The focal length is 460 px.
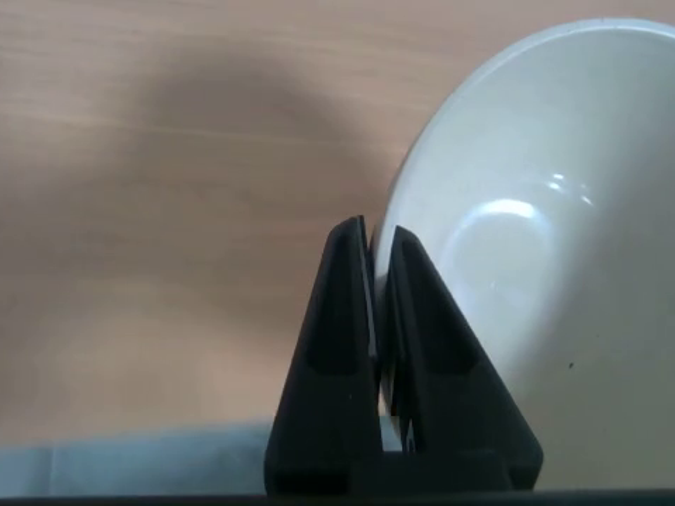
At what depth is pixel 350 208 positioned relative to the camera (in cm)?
22.6

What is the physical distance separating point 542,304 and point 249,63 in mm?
185

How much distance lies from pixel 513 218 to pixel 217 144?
0.136m

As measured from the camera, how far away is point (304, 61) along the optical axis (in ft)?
0.844

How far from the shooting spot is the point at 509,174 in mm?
159

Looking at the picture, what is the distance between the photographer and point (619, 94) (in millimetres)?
139

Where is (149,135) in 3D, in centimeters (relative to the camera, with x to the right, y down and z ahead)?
(-8.4, -5.3, 20.7)

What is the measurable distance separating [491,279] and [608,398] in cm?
5.8

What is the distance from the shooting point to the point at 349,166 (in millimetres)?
237

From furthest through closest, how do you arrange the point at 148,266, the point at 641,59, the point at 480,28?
1. the point at 480,28
2. the point at 148,266
3. the point at 641,59

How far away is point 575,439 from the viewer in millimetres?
156

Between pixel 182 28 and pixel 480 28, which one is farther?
pixel 480 28

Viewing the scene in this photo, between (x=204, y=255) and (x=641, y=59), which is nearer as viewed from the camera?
(x=641, y=59)

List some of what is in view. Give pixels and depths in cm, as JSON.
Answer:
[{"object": "deep beige bowl", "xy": [595, 253], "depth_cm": 17.1}]

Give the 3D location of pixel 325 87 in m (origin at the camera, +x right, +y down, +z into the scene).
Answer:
(-0.006, -0.091, 0.254)

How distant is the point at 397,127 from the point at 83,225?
0.166 m

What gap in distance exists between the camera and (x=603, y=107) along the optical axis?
0.470 feet

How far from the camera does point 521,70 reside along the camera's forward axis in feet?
0.411
